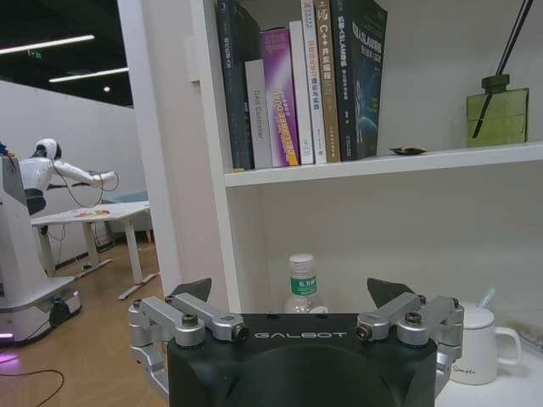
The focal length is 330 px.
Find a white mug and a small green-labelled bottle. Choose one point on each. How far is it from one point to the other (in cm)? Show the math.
White mug: pixel (476, 368), depth: about 47.0 cm
Small green-labelled bottle: pixel (504, 123), depth: about 55.4 cm
Offset in the image plane: about 38.4 cm
Depth offset = 55.4 - 47.0 = 8.4 cm
Distance = sqrt(offset in the image plane^2 + depth offset^2) = sqrt(38.4^2 + 8.4^2) = 39.3 cm
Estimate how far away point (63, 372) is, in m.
1.861
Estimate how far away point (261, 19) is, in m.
0.637
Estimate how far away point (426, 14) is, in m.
0.594
